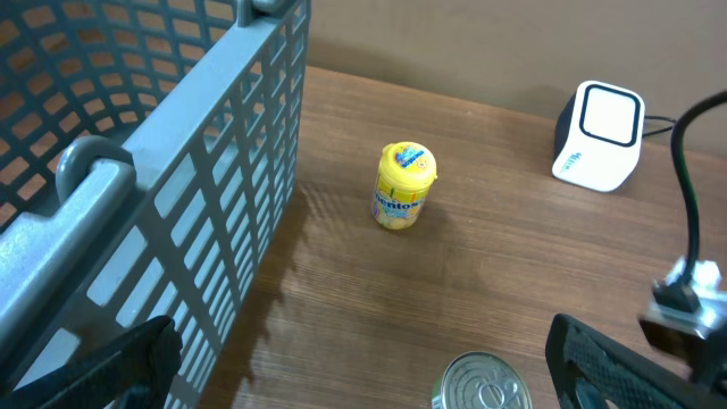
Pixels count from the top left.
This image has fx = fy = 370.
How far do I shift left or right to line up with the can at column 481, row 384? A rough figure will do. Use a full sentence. To line the gripper up with the can at column 481, row 384, it needs to move 0.10 meters to the right.
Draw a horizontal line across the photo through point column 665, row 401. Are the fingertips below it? No.
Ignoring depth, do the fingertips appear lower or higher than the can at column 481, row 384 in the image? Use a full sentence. In the image, the fingertips appear higher than the can at column 481, row 384.
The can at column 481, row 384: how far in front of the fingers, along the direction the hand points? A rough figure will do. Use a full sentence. The forward distance from the fingertips along the gripper's axis to the can at column 481, row 384 is 0.14 meters.
